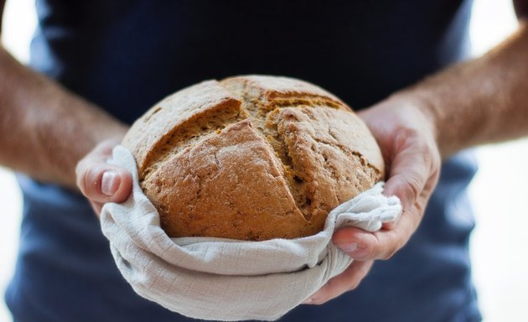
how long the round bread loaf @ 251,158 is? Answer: 19.5 cm, roughly.
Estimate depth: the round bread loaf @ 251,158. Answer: Depth: 68.6 cm.
